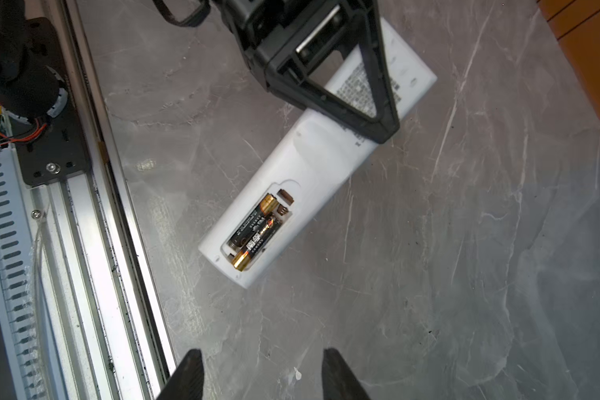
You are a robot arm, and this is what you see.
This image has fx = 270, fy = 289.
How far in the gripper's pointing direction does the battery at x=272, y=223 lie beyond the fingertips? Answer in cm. 9.5 centimeters ahead.
